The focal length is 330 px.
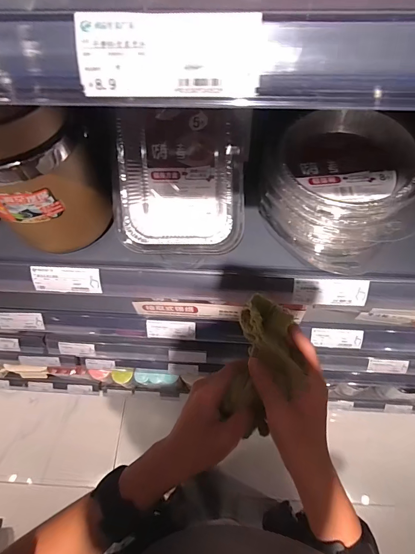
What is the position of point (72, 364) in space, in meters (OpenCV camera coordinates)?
(-0.435, 0.278, 1.111)

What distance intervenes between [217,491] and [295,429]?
113.4cm

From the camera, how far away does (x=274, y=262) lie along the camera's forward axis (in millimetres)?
449

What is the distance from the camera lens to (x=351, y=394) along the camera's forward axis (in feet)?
3.94

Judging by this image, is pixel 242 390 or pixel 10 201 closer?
pixel 242 390

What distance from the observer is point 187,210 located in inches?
17.51

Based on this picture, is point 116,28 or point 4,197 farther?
point 4,197

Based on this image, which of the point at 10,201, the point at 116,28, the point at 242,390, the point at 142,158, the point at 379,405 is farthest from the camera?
the point at 379,405

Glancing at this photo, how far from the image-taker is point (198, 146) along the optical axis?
0.42 meters

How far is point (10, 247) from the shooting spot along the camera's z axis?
18.07 inches

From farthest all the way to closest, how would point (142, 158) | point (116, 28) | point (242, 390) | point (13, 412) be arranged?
point (13, 412)
point (142, 158)
point (242, 390)
point (116, 28)

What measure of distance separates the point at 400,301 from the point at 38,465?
55.30 inches

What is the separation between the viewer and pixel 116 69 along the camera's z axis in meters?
0.18

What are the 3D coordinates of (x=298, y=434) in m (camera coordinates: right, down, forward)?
(0.083, 0.142, 0.306)

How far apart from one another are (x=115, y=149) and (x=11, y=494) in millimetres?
1453

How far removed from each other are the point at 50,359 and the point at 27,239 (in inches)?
31.74

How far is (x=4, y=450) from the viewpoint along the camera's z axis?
138.1cm

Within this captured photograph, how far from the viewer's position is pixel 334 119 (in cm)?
41.0

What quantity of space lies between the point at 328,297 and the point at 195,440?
9.41 inches

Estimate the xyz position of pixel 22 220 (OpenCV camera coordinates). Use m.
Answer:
(-0.214, -0.067, 0.394)

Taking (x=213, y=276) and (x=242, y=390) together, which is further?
(x=213, y=276)

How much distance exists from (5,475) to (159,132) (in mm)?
1497

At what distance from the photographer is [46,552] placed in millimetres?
327
